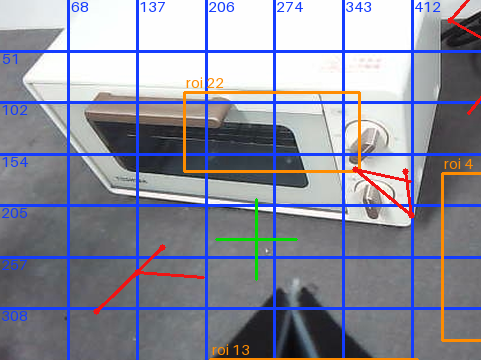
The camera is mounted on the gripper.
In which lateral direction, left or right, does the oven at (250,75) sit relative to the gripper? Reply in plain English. From what I can see, left.
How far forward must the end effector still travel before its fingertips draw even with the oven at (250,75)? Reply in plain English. Around 31.3 cm forward.
